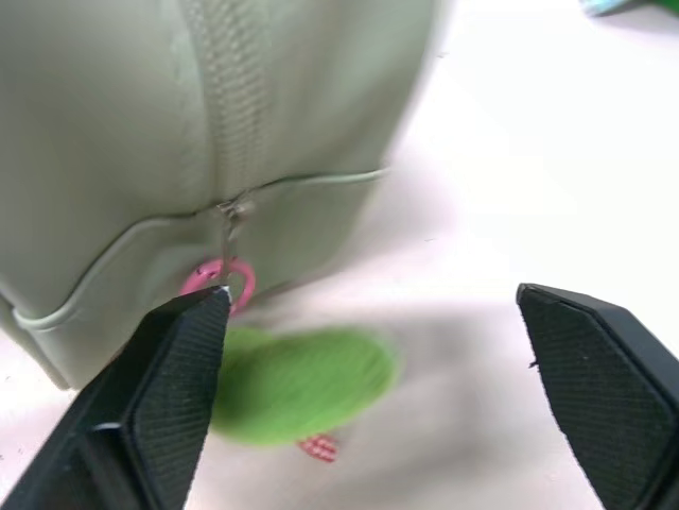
point x=236, y=372 camera distance - 0.093 m
depth at point x=46, y=301 - 0.081 m
point x=288, y=296 or point x=576, y=310 in front - point x=576, y=310
